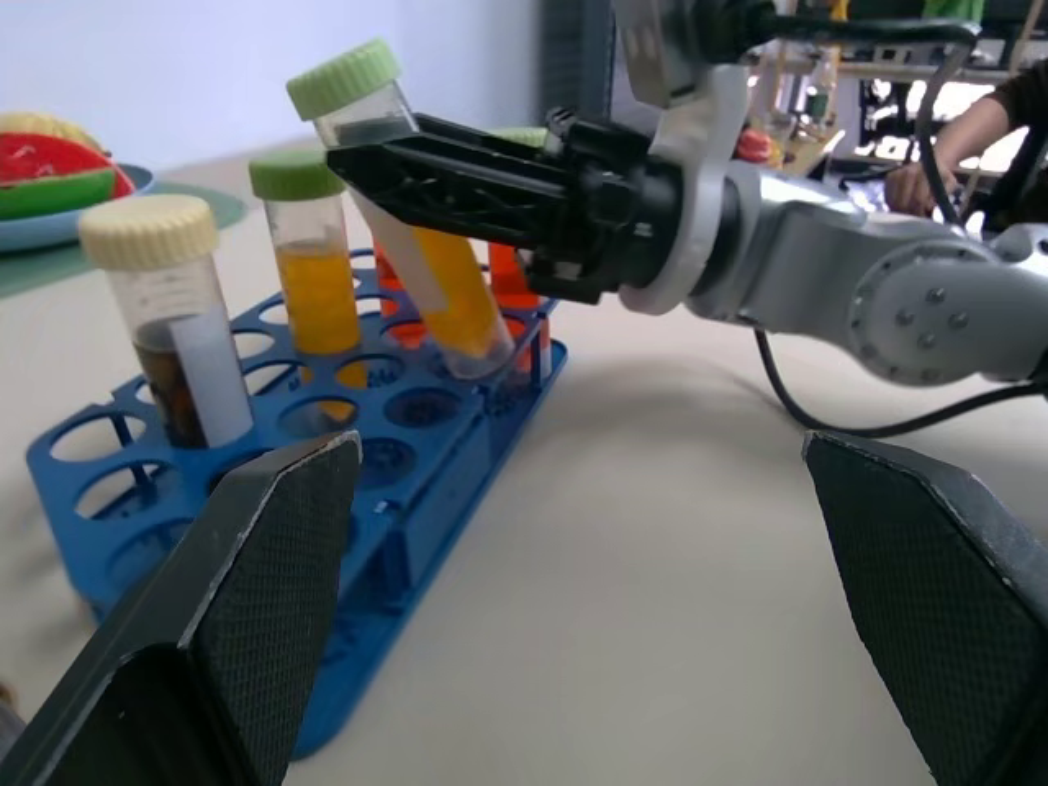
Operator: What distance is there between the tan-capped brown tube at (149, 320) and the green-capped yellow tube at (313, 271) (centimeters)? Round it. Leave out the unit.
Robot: 7
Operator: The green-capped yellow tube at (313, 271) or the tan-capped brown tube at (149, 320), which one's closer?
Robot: tan-capped brown tube
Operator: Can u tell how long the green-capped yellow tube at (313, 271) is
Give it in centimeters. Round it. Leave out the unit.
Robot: 8
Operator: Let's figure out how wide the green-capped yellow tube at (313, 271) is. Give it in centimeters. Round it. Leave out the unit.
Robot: 3
